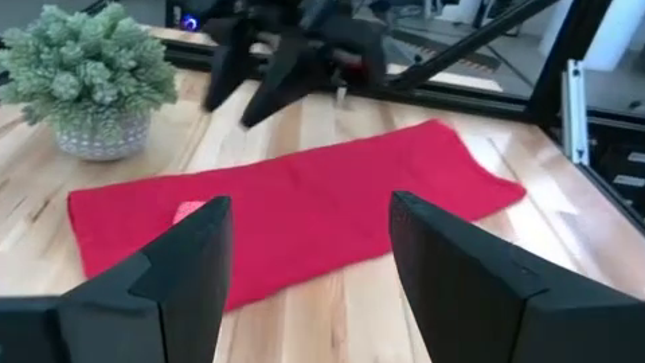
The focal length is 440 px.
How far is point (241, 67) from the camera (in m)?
0.373
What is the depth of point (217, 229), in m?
0.084
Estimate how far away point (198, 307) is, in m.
0.073
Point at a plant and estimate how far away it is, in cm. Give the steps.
Pixel: (90, 71)
Edges: (10, 74), (173, 68)
Size in the image = sqrt((173 - 10)^2 + (74 - 68)^2) = 163 px
True size: about 14.0 cm
Depth = focal length * true size / size in the image = 440 * 14.0 / 163 = 37.8 cm
